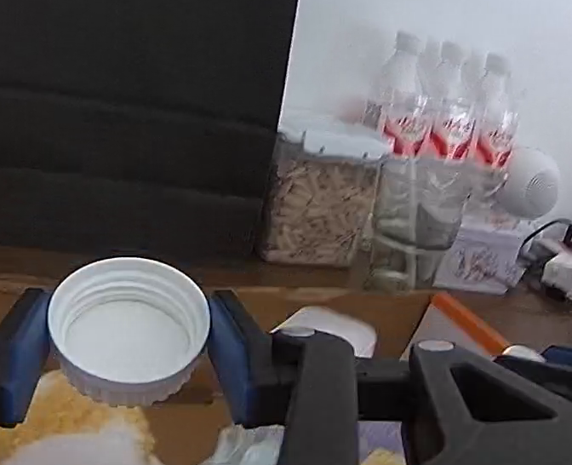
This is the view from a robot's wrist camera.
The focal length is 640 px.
Operator: Given the spot at pixel (79,446) and the spot at pixel (150,438), return the one closer to the camera.
Robot: spot at pixel (79,446)
Operator: What is the Euclidean distance between the spot at pixel (79,446) and the spot at pixel (393,406), in inches? No need to be exact.
Robot: 5
Operator: Which is the more distant of the spot at pixel (564,266) and the spot at pixel (415,339)?
Robot: spot at pixel (564,266)
Operator: Is it more than 5.9 inches from the camera to the spot at pixel (393,406)?
Robot: no
